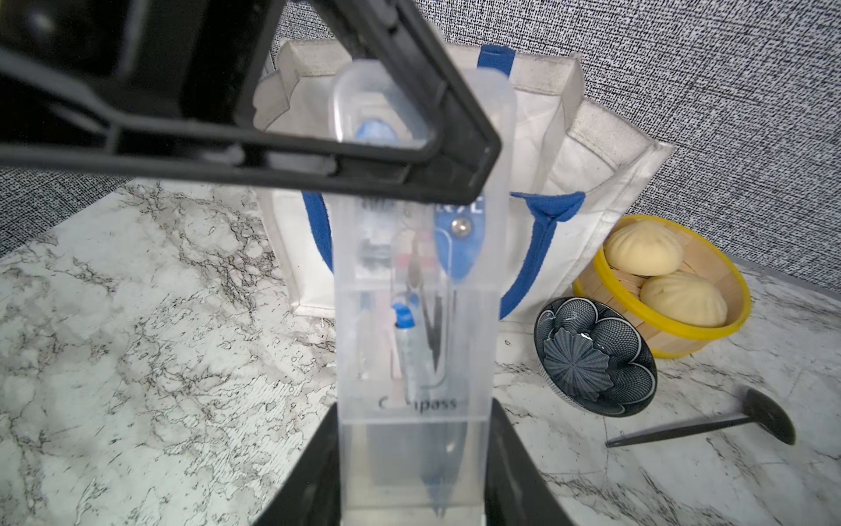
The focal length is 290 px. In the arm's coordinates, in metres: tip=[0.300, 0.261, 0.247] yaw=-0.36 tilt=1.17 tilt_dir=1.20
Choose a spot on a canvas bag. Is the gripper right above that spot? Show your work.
Canvas bag: pixel (569, 150)
Where the gripper would land: (411, 423)
Error right in the picture: about 0.141 m
Error up in the picture: about 0.216 m
Picture right, in the arm's axes = (cos(yaw), sin(yaw)) = (cos(-0.36), sin(-0.36)) = (0.936, -0.352)
Picture up, in the arm's axes = (-sin(yaw), cos(yaw)) = (0.352, 0.936)
Move = error right * picture right + error up * picture up = 0.141 * (0.936, -0.352) + 0.216 * (0.352, 0.936) = (0.208, 0.153) m
New position = tip + move = (0.300, 0.261) + (0.208, 0.153) = (0.508, 0.414) m
Distance to move = sqrt(0.208^2 + 0.153^2) = 0.258 m
Lined up (within 0.02 m)? 0.258 >= 0.02, so no
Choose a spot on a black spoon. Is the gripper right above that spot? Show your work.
Black spoon: pixel (700, 426)
Where the gripper would land: (411, 423)
Error right in the picture: about 0.310 m
Error up in the picture: about 0.054 m
Picture right, in the arm's axes = (cos(yaw), sin(yaw)) = (cos(-0.36), sin(-0.36)) = (0.936, -0.352)
Picture up, in the arm's axes = (-sin(yaw), cos(yaw)) = (0.352, 0.936)
Move = error right * picture right + error up * picture up = 0.310 * (0.936, -0.352) + 0.054 * (0.352, 0.936) = (0.309, -0.059) m
New position = tip + move = (0.300, 0.261) + (0.309, -0.059) = (0.609, 0.202) m
Distance to move = sqrt(0.309^2 + (-0.059)^2) = 0.315 m
Lined up (within 0.02 m)? 0.315 >= 0.02, so no
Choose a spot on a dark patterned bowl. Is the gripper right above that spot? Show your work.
Dark patterned bowl: pixel (596, 355)
Where the gripper would land: (411, 423)
Error right in the picture: about 0.215 m
Error up in the picture: about 0.115 m
Picture right, in the arm's axes = (cos(yaw), sin(yaw)) = (cos(-0.36), sin(-0.36)) = (0.936, -0.352)
Picture up, in the arm's axes = (-sin(yaw), cos(yaw)) = (0.352, 0.936)
Move = error right * picture right + error up * picture up = 0.215 * (0.936, -0.352) + 0.115 * (0.352, 0.936) = (0.242, 0.032) m
New position = tip + move = (0.300, 0.261) + (0.242, 0.032) = (0.542, 0.293) m
Distance to move = sqrt(0.242^2 + 0.032^2) = 0.244 m
Lined up (within 0.02 m)? 0.244 >= 0.02, so no
